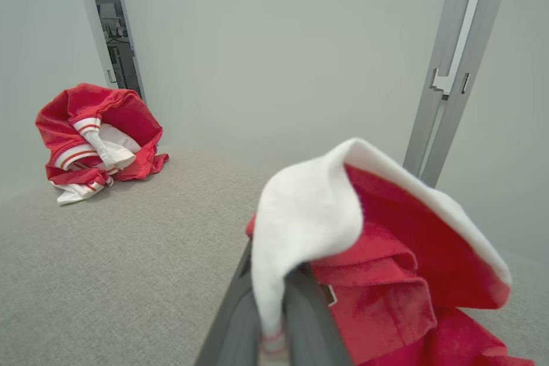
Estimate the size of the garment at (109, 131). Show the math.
Physical span ≈ 15.7 cm
Edges: (50, 152), (153, 117)
Span in the image = √((153 − 50)² + (152 − 117)²) = 109 px
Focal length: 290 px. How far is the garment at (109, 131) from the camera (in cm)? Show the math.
Depth = focal length × physical span ÷ span in the image = 290 × 15.7 ÷ 109 = 41.8 cm
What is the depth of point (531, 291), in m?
0.264
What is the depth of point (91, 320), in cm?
24.7
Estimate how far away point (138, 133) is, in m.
0.477
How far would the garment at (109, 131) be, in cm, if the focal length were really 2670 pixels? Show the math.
Depth = focal length × physical span ÷ span in the image = 2670 × 15.7 ÷ 109 = 384.6 cm
